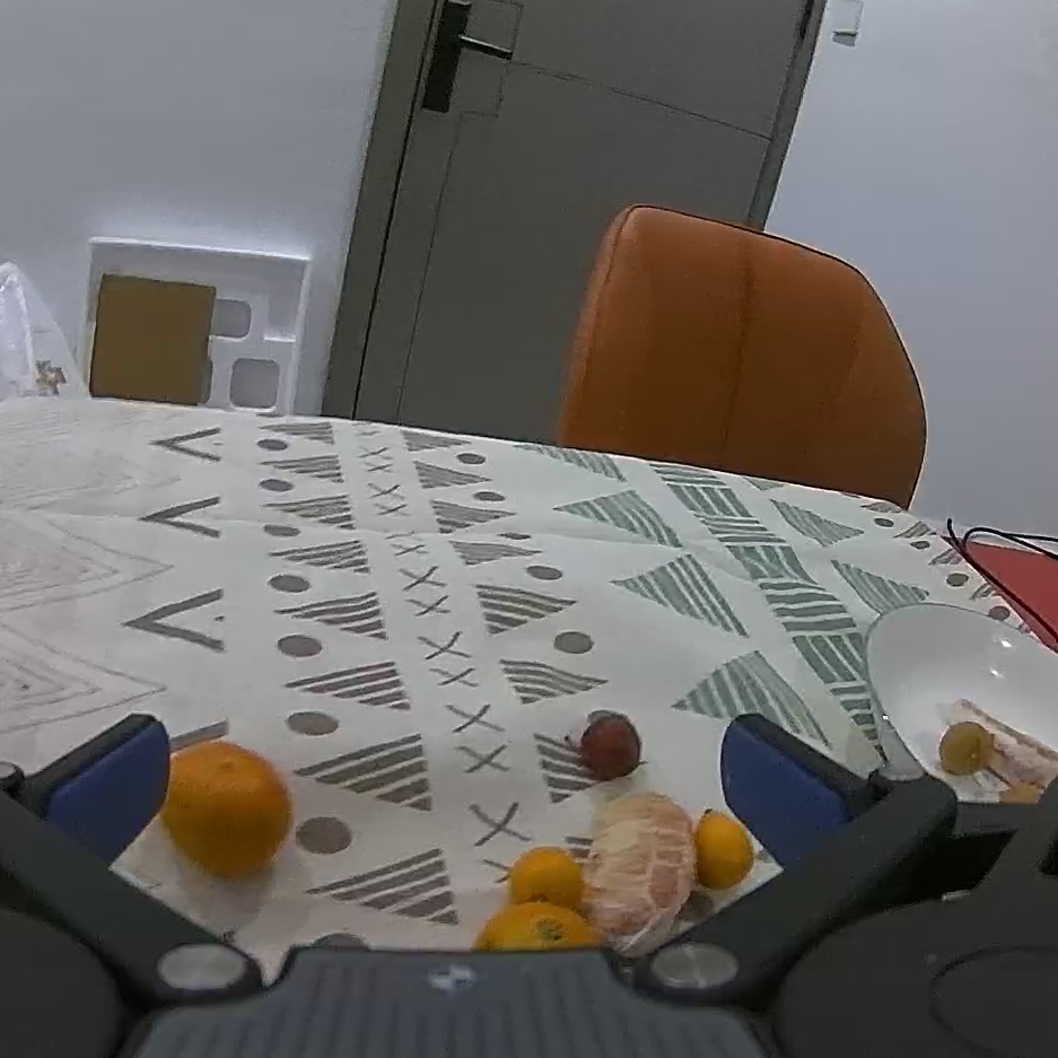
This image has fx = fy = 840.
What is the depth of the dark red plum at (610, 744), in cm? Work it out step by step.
Physical span: about 2.7 cm
Edge pixels: (610, 711), (610, 780)
Span in the image = 780 - 711 = 69 px
Distance from the camera = focal length * physical span / span in the image = 840 * 2.7 / 69 = 32.9 cm
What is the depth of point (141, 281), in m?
1.554
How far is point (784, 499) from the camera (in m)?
0.589
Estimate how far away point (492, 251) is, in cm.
168.8
